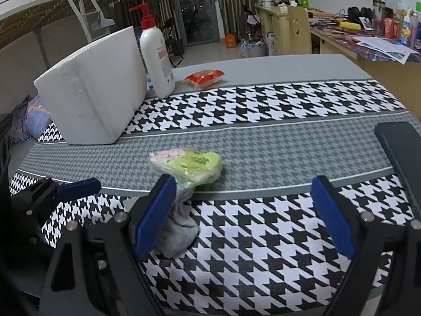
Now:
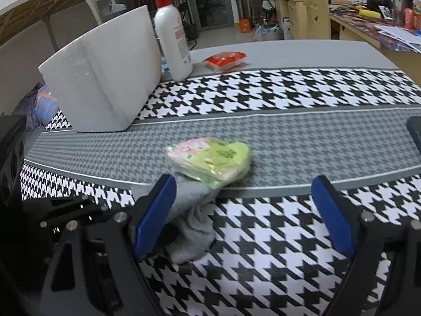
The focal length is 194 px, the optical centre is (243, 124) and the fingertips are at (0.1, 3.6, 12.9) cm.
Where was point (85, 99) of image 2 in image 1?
[77, 114]
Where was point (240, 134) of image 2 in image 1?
[214, 145]
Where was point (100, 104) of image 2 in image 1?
[91, 119]
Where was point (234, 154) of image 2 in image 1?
[207, 161]
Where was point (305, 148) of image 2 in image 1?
[272, 156]
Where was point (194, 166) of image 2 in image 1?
[171, 169]
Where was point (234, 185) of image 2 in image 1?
[207, 189]
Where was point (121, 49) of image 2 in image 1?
[110, 68]
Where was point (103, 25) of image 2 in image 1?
[94, 44]
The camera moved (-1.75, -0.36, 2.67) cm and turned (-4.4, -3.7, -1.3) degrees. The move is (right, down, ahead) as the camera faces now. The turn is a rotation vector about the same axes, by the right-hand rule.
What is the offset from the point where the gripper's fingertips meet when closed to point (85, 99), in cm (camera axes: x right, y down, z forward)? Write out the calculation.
Same point in image 1: (77, 114)
Lens distortion: too large to triangulate
Estimated depth ~ 21.5 cm
Right of the camera ~ -23.4 cm
Down from the camera ~ -3.6 cm
Offset = (right, down, depth) - fingertips = (-23.4, -3.6, 21.5) - (0.1, 3.6, 12.9) = (-23.5, -7.2, 8.6) cm
Between the fingers? no
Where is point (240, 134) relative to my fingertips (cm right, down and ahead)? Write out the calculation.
Same point in image 1: (214, 145)
Lens distortion: small
Without the rotation = (214, 145) rotated by (4.4, 3.7, 1.3) degrees = (227, 129)
Disparity in x = 227 - 240 = -13 px
Pixels from centre = 227 - 243 = -16 px
Depth = (focal length * move right - pixels from centre * move ahead) / disparity = (194 * (-1.75) - (-16) * 2.67) / (-13) = (-339.5 - (-42.72)) / (-13) = -296.78 / (-13) = 22.8 cm
Right of the camera = (x - centre x) * depth / focal length = (240 - 243) * 22.8 / 194 = -0.4 cm
Down from the camera = (y - centre y) * depth / focal length = (134 - 124) * 22.8 / 194 = 1.2 cm
Offset = (right, down, depth) - fingertips = (-0.4, 1.2, 22.8) - (0.1, 3.6, 12.9) = (-0.5, -2.4, 9.9) cm
Between the fingers? no
